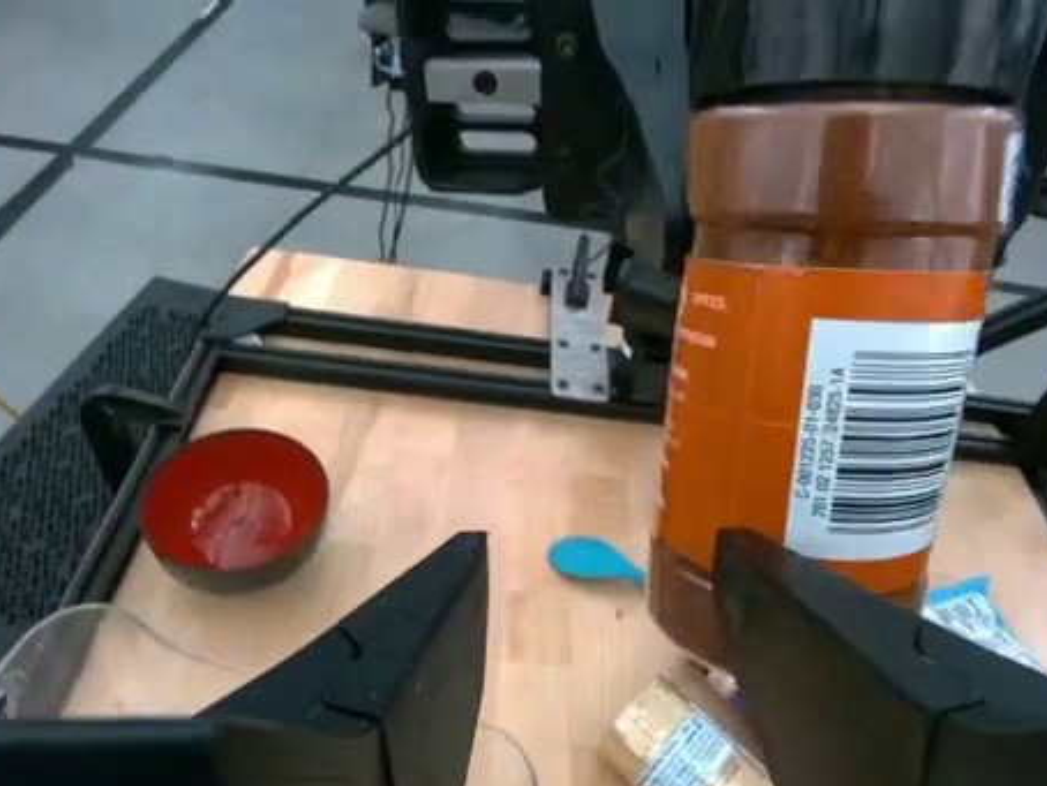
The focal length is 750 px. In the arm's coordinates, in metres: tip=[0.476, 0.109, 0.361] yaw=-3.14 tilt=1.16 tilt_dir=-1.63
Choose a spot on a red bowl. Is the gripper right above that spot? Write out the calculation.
Red bowl: at (236, 501)
Where the gripper would land: below the picture
Error right in the picture: about -0.163 m
Error up in the picture: about 0.256 m
Picture right, in the arm's axes = (cos(yaw), sin(yaw)) = (cos(-3.14), sin(-3.14)) = (-1.000, -0.002)
Picture up, in the arm's axes = (-sin(yaw), cos(yaw)) = (0.002, -1.000)
Move = error right * picture right + error up * picture up = -0.163 * (-1.000, -0.002) + 0.256 * (0.002, -1.000) = (0.164, -0.256) m
New position = tip + move = (0.476, 0.109) + (0.164, -0.256) = (0.640, -0.147) m
Distance to move = sqrt(0.164^2 + (-0.256)^2) = 0.304 m
Lined up (within 0.02 m)? 0.304 >= 0.02, so no
